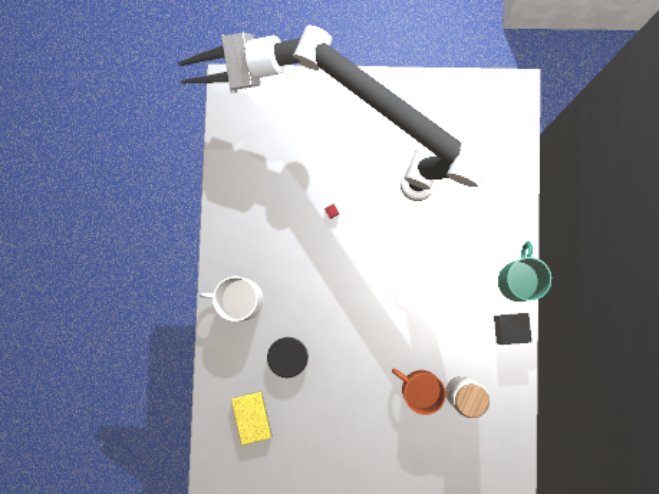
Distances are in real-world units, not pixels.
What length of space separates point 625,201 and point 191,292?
135.9 centimetres

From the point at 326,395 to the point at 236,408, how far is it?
192mm

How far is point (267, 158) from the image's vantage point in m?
1.475

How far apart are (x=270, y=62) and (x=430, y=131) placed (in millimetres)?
344

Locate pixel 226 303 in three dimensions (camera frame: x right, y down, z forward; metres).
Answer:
(-0.222, 0.122, 1.442)

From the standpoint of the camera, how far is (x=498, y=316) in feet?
4.453

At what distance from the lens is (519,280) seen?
141.4 cm

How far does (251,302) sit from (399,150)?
0.460 meters

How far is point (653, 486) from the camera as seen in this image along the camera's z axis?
113.4 centimetres

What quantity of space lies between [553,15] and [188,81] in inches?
50.48

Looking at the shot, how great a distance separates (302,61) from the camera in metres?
1.274

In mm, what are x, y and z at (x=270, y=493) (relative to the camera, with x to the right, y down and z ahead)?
(-124, 520, 1399)

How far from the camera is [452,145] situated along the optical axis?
3.703ft

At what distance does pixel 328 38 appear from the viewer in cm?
126.0

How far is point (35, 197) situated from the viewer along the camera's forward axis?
2.232 meters

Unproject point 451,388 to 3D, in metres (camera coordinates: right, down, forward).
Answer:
(0.245, 0.283, 1.328)

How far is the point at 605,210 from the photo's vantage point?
1426mm
